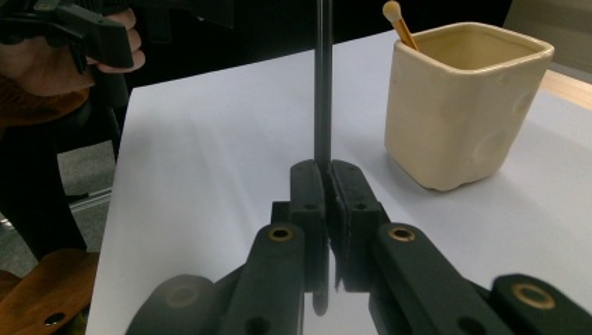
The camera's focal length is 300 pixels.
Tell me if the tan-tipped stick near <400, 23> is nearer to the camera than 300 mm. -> Yep
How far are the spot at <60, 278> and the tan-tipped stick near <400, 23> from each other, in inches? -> 16.5 in
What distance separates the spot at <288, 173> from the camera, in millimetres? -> 295 mm
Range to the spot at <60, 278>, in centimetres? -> 33.0 cm
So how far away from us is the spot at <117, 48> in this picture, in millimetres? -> 151 mm
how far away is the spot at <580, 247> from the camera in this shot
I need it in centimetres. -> 20.5 cm
